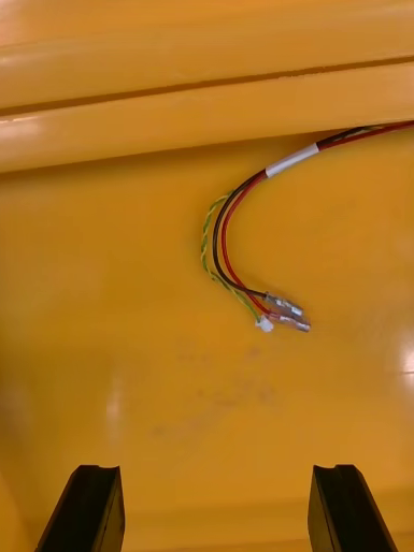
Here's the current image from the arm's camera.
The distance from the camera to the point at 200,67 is 0.118 m.
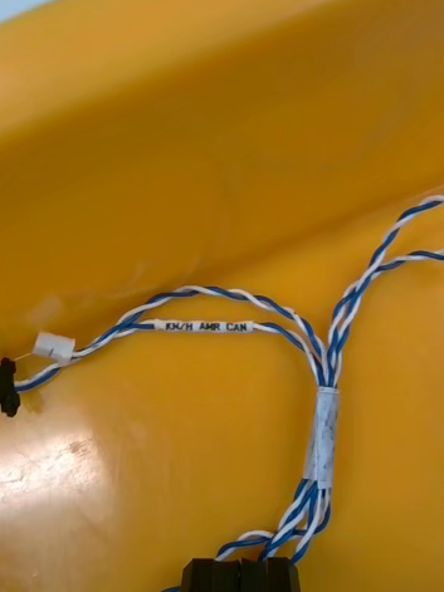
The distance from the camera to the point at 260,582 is 0.090 m.
